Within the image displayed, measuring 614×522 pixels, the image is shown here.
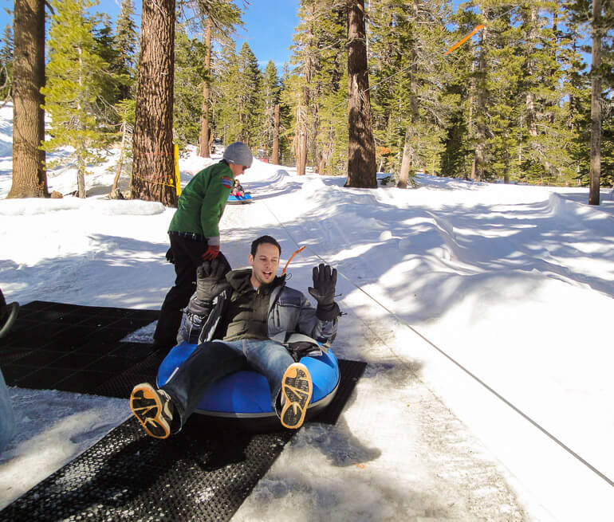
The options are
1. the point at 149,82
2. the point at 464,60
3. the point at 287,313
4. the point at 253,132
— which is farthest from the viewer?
the point at 253,132

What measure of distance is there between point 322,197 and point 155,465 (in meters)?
11.2

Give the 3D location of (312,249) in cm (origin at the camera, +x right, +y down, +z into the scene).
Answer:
(10, -23, 777)

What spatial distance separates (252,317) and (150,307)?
2509mm

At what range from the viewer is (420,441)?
2436 mm

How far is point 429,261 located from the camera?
6.00 m

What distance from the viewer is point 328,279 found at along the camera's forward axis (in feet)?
8.80

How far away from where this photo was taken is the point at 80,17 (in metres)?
14.9

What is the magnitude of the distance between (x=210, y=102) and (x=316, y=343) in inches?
1103

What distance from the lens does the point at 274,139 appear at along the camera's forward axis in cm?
4006

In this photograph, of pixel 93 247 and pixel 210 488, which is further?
pixel 93 247

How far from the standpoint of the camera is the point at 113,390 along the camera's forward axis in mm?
2941

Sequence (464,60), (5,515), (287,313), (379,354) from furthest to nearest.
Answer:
(464,60), (379,354), (287,313), (5,515)

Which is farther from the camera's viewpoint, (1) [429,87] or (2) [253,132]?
(2) [253,132]

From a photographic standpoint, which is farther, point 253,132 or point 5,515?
point 253,132

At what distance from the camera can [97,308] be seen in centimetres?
470

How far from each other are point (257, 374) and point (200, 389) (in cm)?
42

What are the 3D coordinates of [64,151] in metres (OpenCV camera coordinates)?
(-17.81, -8.10, 29.88)

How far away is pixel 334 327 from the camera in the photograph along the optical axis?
2.93 metres

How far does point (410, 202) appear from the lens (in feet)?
46.1

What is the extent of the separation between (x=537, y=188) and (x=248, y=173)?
1943 centimetres

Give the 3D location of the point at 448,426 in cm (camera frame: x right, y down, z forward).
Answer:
(91, 106, 260)

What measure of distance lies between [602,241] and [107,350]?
11561mm
